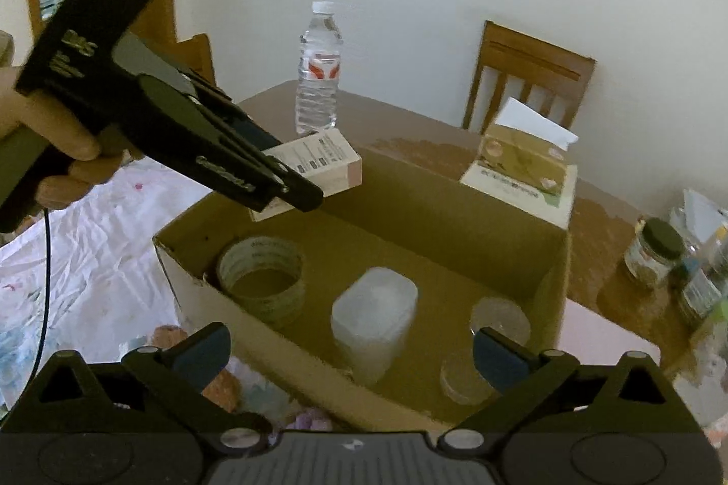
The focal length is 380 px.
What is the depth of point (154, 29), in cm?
167.0
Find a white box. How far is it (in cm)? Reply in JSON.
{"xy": [326, 162], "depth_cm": 23.7}
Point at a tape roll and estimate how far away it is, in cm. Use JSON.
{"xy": [262, 274], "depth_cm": 37.5}
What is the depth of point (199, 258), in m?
0.317
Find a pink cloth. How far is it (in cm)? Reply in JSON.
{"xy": [71, 258], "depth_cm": 36.4}
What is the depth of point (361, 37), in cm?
132.2
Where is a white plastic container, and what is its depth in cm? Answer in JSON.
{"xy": [374, 319], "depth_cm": 25.9}
